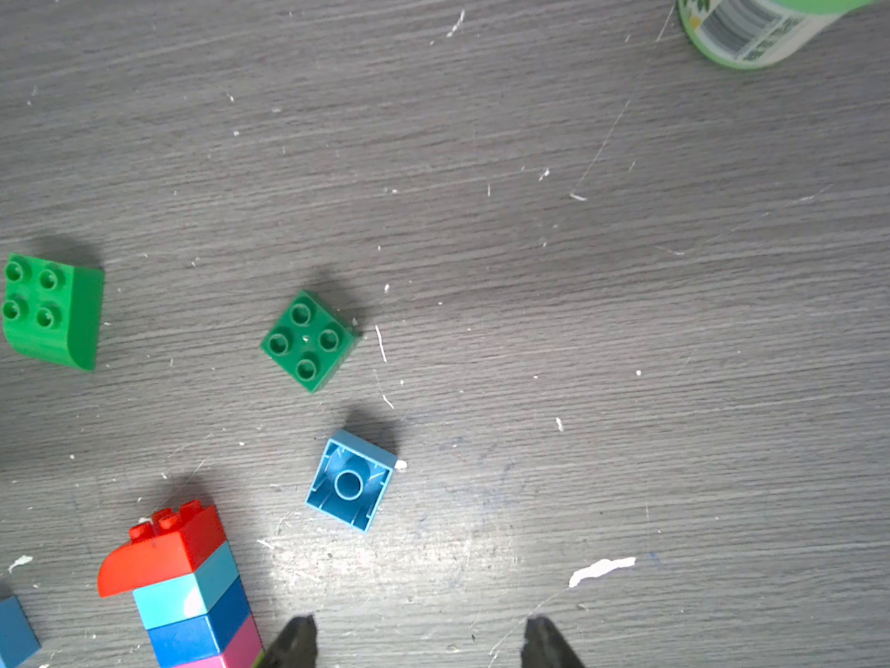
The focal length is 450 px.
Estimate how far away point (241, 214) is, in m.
0.217
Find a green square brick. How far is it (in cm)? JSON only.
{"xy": [310, 340], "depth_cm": 20.3}
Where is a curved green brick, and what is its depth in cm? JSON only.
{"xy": [49, 313], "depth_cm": 20.5}
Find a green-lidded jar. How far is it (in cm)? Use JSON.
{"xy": [771, 12], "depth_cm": 16.1}
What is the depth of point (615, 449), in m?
0.218
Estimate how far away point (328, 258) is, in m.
0.217
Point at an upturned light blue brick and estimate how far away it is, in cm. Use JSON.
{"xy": [349, 480], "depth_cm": 21.1}
